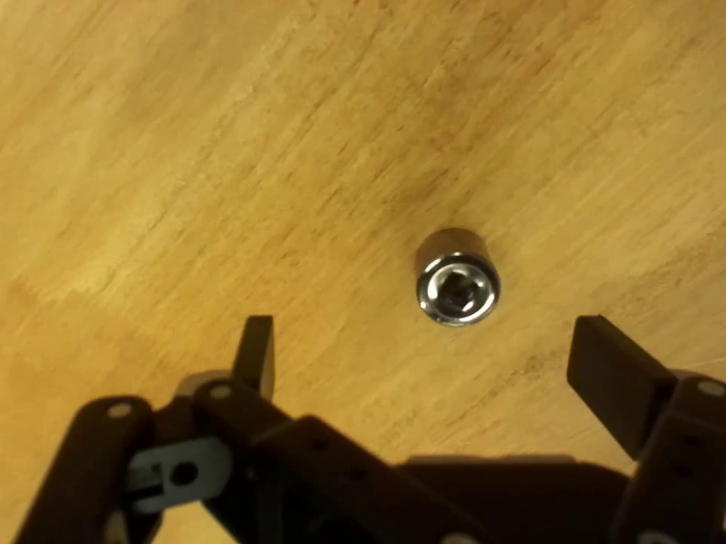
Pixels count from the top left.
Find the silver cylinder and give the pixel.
[457, 279]
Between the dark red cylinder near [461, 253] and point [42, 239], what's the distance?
I can't see the dark red cylinder here.
